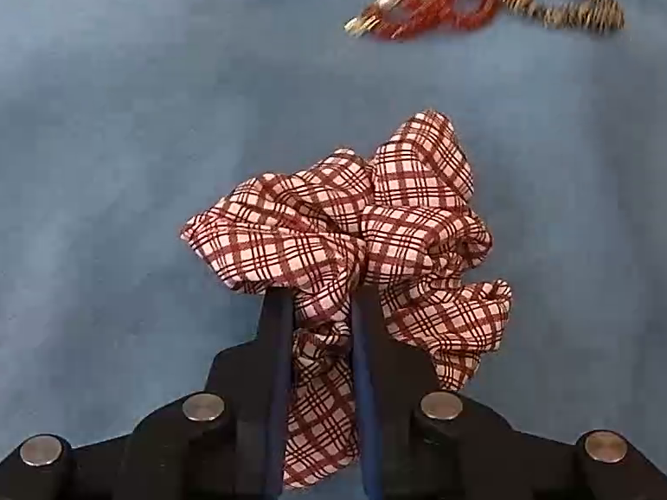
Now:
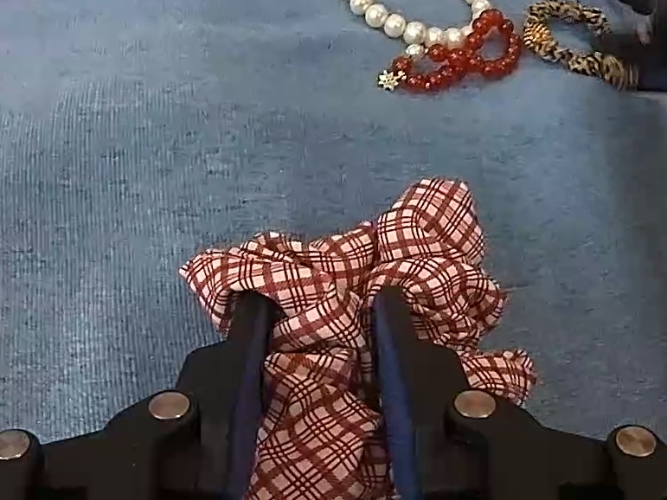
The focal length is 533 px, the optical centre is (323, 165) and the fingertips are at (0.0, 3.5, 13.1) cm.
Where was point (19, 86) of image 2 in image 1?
[16, 32]
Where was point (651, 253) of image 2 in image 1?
[628, 203]
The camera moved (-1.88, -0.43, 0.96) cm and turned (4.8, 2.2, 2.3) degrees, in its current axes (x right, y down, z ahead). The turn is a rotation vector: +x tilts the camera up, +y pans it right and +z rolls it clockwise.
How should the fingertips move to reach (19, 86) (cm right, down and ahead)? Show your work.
Same point in image 1: (16, 32)
Lens distortion: too large to triangulate
Depth: about 15.8 cm
Right of the camera: about -10.3 cm
Down from the camera: about -2.7 cm
From the fingertips = (right, down, depth) - fingertips = (-10.3, -2.7, 15.8) - (0.0, 3.5, 13.1) = (-10.3, -6.2, 2.7) cm
Between the fingers? no
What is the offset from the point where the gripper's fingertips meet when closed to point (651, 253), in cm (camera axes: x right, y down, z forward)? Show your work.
Same point in image 1: (628, 203)
Lens distortion: too large to triangulate
Depth: about 16.5 cm
Right of the camera: about 11.9 cm
Down from the camera: about 3.2 cm
From the fingertips = (right, down, depth) - fingertips = (11.9, 3.2, 16.5) - (0.0, 3.5, 13.1) = (11.9, -0.3, 3.4) cm
Between the fingers? no
